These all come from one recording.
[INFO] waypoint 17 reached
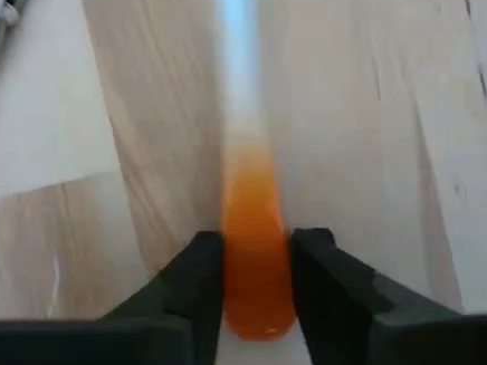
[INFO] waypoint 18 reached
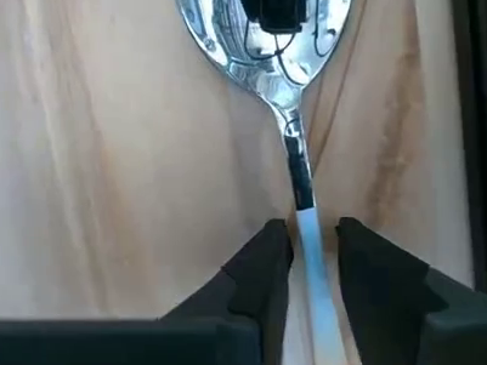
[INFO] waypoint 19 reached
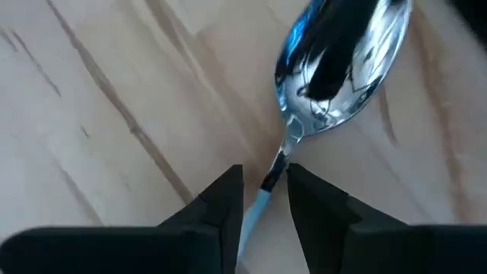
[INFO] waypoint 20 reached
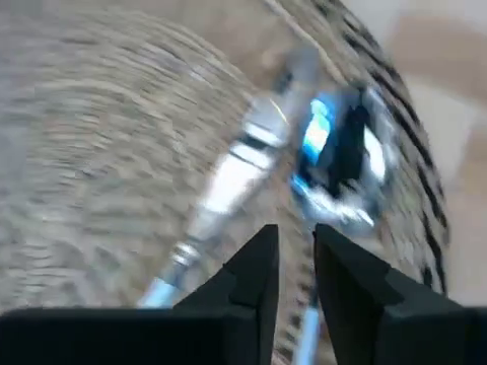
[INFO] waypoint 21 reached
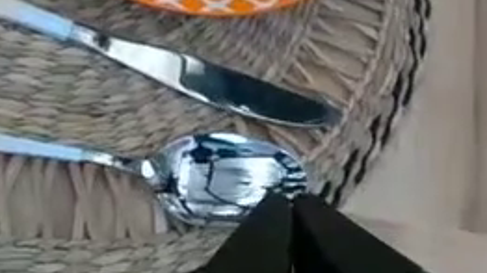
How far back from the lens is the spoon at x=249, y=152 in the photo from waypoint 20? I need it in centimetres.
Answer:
16.9
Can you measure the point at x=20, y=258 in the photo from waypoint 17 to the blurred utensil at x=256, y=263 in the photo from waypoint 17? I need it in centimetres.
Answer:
6.2
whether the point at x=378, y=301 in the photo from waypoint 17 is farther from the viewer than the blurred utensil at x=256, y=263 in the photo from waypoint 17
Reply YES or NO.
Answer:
NO
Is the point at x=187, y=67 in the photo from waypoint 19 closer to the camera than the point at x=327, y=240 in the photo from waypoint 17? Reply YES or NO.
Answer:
NO
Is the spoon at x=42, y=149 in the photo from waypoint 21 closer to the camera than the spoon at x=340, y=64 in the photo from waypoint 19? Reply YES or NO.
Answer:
NO
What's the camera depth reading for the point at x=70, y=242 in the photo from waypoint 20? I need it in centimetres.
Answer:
18.4
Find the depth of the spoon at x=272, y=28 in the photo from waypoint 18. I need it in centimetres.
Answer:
9.3
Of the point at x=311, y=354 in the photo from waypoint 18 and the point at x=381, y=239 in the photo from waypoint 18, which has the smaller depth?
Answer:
point at x=381, y=239 in the photo from waypoint 18
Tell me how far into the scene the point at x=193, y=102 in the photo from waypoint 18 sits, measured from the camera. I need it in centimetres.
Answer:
10.2
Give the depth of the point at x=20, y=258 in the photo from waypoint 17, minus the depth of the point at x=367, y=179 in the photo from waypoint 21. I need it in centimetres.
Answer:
-20.8
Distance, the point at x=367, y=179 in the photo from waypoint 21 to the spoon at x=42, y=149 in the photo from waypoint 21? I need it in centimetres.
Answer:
15.5
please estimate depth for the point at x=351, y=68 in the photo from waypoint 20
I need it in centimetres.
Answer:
16.4
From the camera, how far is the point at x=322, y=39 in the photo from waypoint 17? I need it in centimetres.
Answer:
9.0
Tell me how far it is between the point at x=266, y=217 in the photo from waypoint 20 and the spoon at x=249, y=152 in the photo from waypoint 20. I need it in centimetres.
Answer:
3.5
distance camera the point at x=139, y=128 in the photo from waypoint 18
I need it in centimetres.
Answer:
10.4
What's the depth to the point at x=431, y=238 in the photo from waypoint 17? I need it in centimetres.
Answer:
9.3
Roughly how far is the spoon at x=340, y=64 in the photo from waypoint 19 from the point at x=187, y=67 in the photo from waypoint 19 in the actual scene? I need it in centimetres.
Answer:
6.9
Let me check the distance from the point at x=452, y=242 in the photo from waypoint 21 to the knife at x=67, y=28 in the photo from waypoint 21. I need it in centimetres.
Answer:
21.4
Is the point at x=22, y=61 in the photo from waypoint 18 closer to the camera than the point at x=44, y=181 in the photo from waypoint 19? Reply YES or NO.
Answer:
YES
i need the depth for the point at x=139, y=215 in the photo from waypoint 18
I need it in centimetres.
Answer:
10.9
